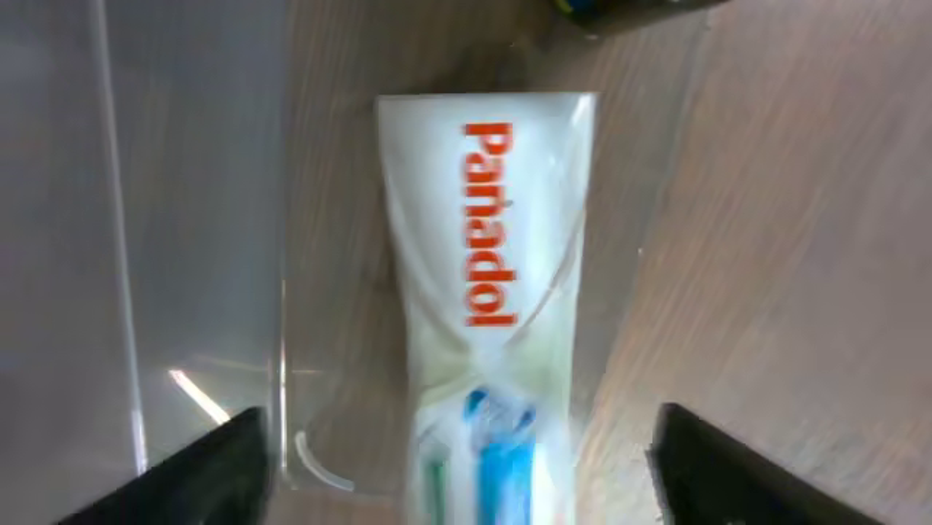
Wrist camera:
The remaining forward travel before the fingers are even with the white Panadol tube is 1.5 inches.
In the left-right direction, the white Panadol tube is displaced from the claw by 0.2 inches to the right.
Seen from the hand camera, aiming at the white Panadol tube calls for a shift up.
